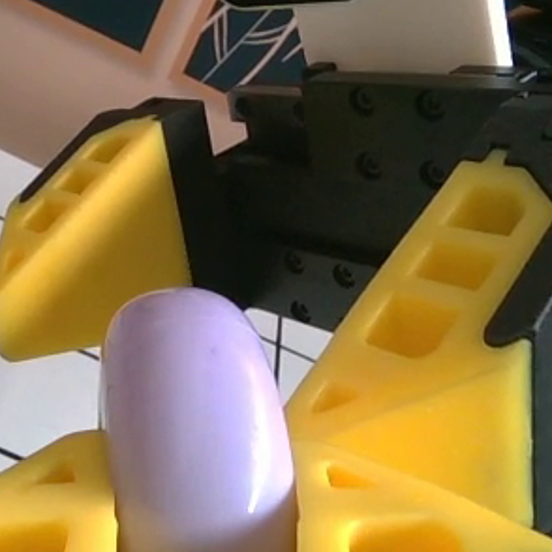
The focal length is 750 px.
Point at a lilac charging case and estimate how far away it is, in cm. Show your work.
Pixel: (190, 468)
Endpoints: (111, 480), (291, 467)
Span in the image = sqrt((291 - 111)^2 + (480 - 467)^2) = 180 px
Physical span: about 1.8 cm
Depth = focal length * physical span / span in the image = 750 * 1.8 / 180 = 7.5 cm
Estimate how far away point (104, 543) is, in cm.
6.8
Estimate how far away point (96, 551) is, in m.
0.066
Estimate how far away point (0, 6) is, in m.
0.673
